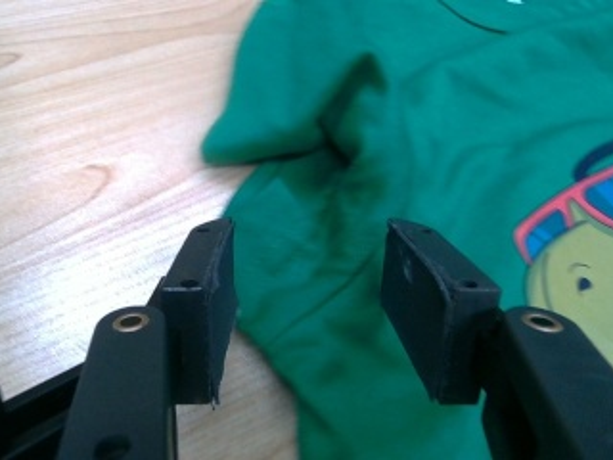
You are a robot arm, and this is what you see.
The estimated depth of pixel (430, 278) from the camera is 8 cm.
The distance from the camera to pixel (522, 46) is 19 cm.
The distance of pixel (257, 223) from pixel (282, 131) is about 4 cm.
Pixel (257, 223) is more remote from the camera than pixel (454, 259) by 3 cm.
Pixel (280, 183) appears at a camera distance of 12 cm.
